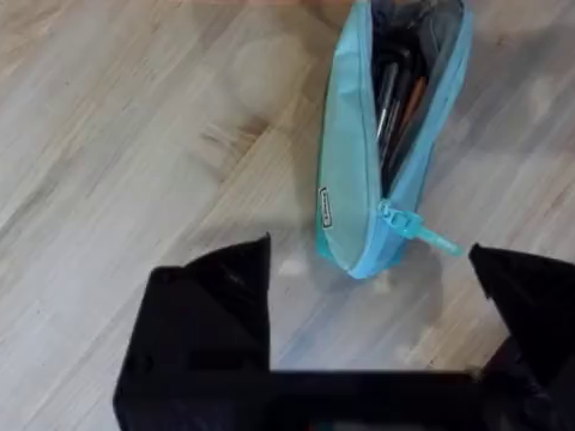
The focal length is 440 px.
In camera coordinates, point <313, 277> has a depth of 15.8 in.
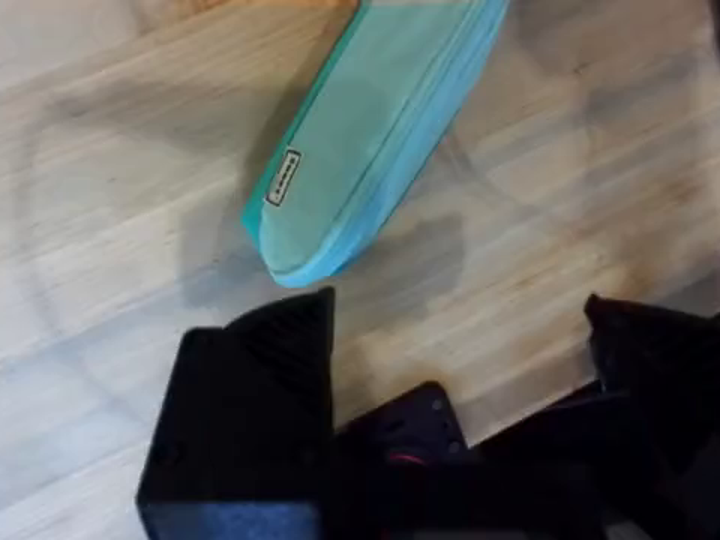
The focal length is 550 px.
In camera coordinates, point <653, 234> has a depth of 17.5 in.
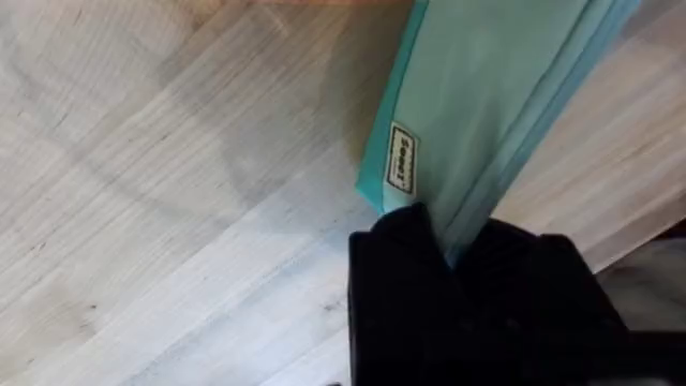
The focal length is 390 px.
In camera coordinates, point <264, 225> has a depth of 10.1 in.
